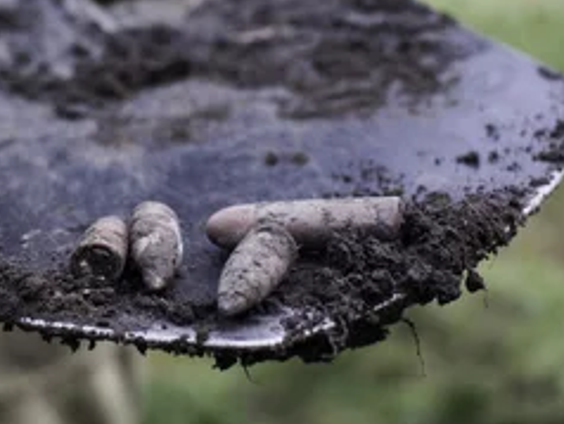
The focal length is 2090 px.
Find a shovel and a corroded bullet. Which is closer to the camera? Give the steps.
Shovel: at (88, 91), depth ≈ 44.7 cm
Corroded bullet: at (309, 219), depth ≈ 37.4 cm
Depths: 37.4 < 44.7
Answer: corroded bullet
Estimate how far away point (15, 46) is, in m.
0.460
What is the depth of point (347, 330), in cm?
35.5
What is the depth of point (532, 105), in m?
0.420
